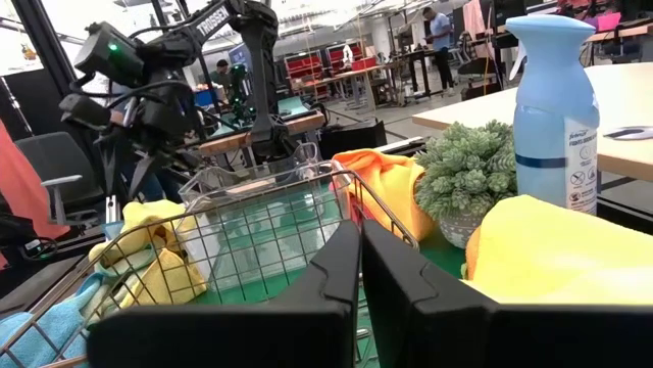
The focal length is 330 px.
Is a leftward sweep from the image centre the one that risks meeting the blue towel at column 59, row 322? yes
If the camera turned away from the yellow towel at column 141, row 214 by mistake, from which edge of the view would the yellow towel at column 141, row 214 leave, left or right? left
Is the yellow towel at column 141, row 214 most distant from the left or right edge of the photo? right
